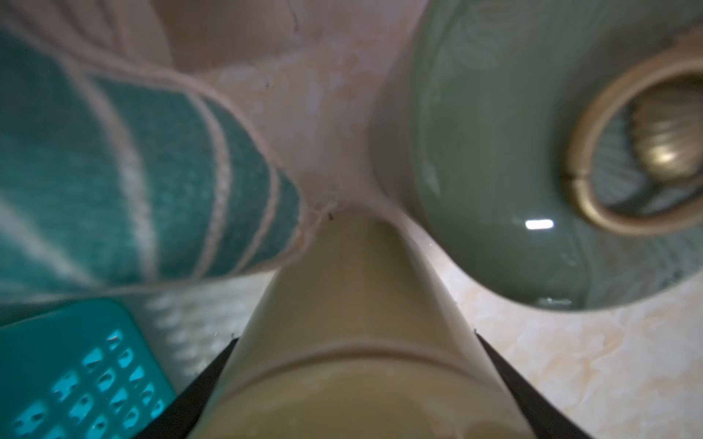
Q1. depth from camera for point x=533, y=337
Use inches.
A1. 6.1

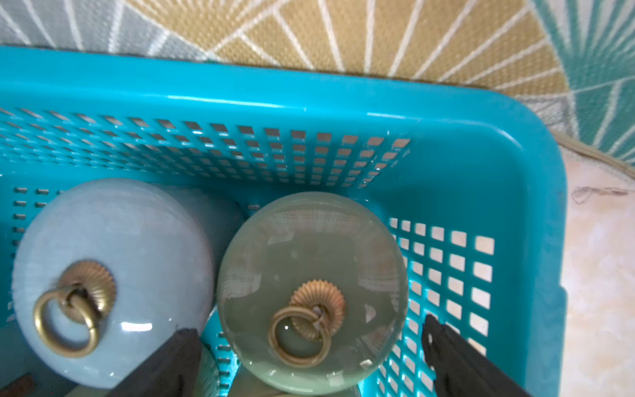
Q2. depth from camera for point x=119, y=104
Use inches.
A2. 3.5

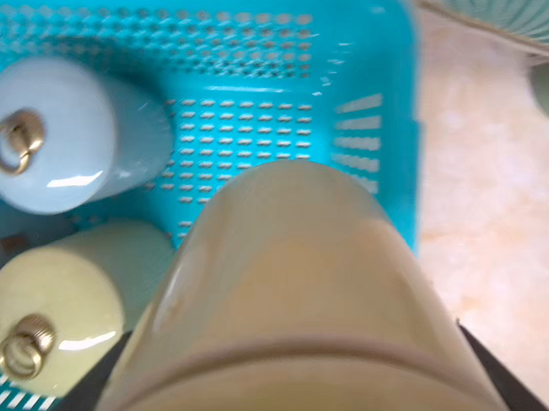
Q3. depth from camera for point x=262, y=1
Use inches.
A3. 6.1

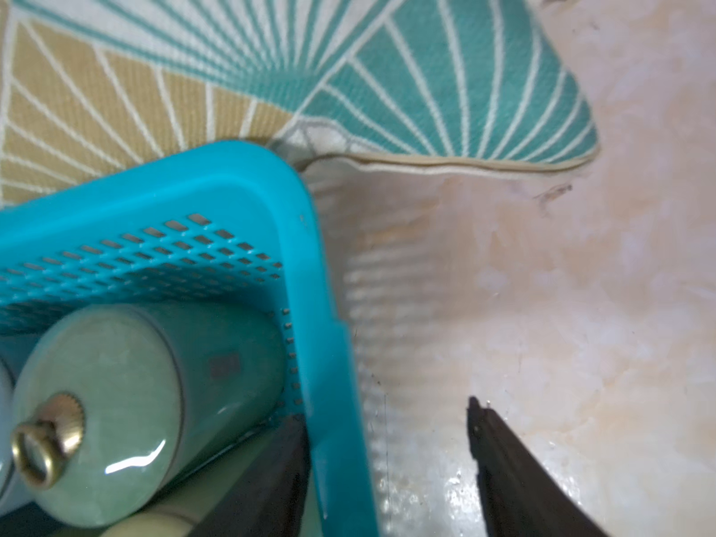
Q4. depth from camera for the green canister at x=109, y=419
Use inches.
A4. 4.8

